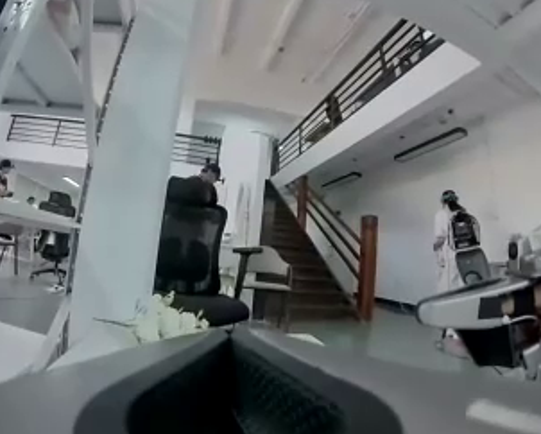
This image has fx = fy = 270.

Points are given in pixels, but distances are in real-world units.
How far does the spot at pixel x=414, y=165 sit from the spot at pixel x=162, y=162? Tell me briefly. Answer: Best guess: 14.2 feet.
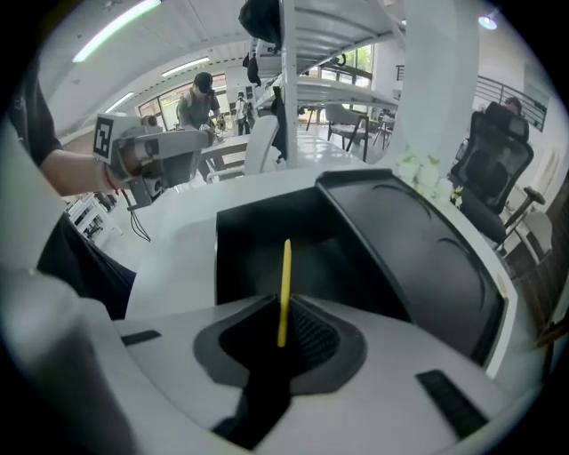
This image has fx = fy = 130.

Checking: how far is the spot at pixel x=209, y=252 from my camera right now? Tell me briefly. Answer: 0.6 feet.
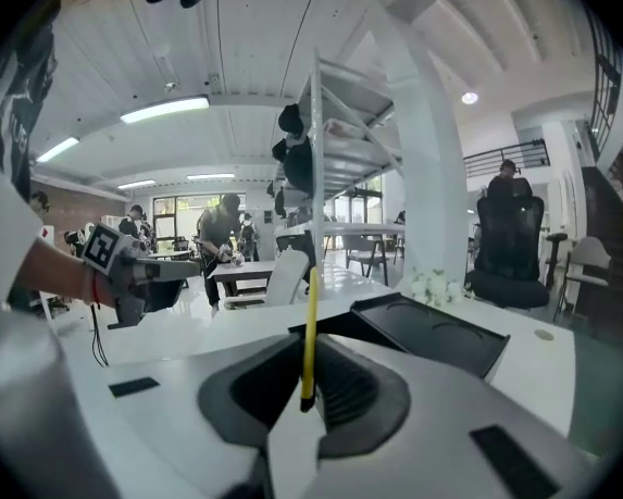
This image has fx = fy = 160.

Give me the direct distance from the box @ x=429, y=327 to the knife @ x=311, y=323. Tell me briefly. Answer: approx 0.8 feet
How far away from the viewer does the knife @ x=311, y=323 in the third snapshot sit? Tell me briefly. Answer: About 0.4 feet from the camera.
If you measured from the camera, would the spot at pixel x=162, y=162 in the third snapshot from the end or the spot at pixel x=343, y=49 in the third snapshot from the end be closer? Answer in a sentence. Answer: That's the spot at pixel x=162, y=162 in the third snapshot from the end.
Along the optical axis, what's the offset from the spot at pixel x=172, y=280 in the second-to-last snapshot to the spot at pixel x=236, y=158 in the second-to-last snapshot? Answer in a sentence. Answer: The spot at pixel x=236, y=158 in the second-to-last snapshot is farther by 4.8 feet.
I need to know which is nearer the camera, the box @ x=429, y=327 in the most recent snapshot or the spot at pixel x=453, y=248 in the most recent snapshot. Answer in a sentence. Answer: The box @ x=429, y=327 in the most recent snapshot is the nearer one.
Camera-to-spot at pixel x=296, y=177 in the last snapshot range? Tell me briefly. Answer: Around 2.1 feet.
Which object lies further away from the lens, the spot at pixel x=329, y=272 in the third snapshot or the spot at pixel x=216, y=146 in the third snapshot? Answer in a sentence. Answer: The spot at pixel x=216, y=146 in the third snapshot is further.
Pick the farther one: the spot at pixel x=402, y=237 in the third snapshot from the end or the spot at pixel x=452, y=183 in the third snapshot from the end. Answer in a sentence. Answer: It's the spot at pixel x=402, y=237 in the third snapshot from the end.
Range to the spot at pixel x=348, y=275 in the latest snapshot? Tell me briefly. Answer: Somewhere near 4.8 feet.
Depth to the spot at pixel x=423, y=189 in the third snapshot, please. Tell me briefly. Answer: Around 2.0 feet.
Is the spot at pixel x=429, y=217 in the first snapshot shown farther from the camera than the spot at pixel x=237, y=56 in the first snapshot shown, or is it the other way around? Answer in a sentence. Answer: The spot at pixel x=237, y=56 in the first snapshot shown sits farther back.
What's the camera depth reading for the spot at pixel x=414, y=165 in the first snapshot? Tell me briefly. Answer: 13.5 feet or so.
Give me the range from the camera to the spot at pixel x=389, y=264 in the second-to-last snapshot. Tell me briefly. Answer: 0.3 feet.
